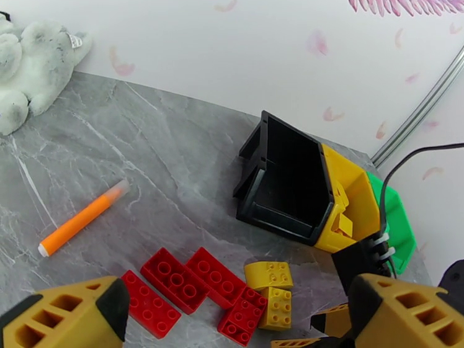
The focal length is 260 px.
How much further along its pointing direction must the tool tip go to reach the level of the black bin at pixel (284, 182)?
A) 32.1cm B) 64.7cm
A)

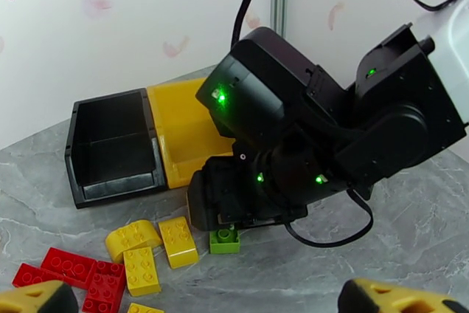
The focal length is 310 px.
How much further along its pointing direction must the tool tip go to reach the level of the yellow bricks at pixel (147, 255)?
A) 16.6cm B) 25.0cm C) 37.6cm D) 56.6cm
A)

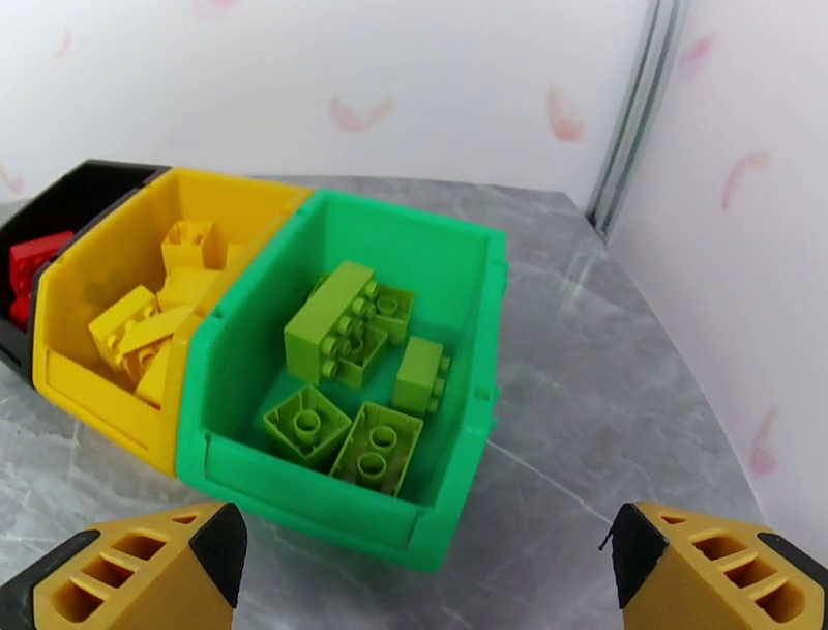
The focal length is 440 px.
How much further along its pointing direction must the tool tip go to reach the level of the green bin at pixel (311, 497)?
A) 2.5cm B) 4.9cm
B)

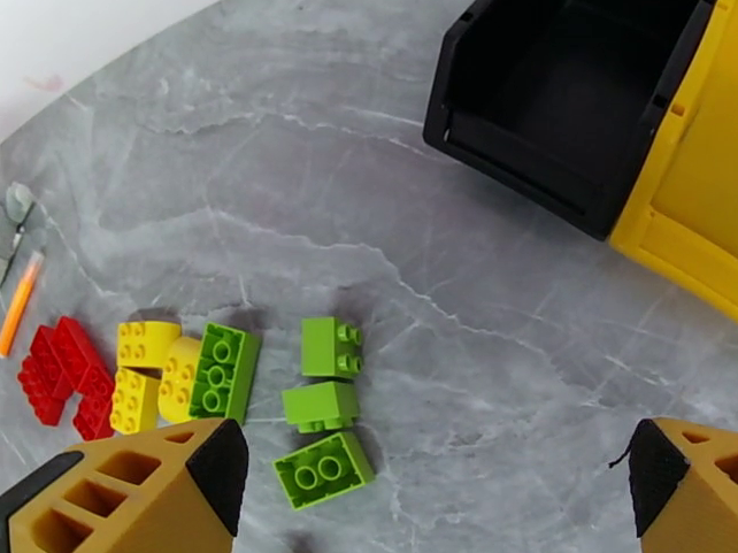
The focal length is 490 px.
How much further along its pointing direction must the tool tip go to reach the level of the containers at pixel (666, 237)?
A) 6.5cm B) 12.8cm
B)

